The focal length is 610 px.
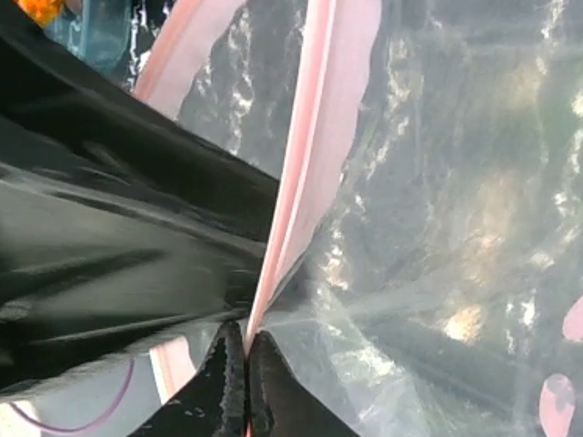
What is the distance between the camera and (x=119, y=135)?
14.7cm

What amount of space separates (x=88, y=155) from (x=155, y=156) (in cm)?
1.6

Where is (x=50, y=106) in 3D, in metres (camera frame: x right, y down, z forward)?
(-0.056, -0.026, 0.141)

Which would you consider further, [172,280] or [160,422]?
[172,280]

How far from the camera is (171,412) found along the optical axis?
0.088 m

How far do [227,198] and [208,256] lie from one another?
26 millimetres

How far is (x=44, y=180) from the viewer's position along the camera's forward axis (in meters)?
0.114

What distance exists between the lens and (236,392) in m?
0.099

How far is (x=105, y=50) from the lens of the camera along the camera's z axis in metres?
0.625

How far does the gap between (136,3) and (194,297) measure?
555 mm

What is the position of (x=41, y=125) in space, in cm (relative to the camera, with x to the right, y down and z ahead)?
(-5.9, -2.2, 14.2)

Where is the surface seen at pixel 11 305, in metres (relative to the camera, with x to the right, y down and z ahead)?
(-0.062, 0.019, 0.131)

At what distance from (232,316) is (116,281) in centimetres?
2.8

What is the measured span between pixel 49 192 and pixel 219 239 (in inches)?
1.43

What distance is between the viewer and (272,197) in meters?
0.157

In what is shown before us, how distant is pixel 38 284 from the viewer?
133mm

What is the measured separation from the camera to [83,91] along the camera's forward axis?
142mm

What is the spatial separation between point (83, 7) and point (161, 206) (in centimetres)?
55.2

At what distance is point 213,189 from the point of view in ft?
0.511
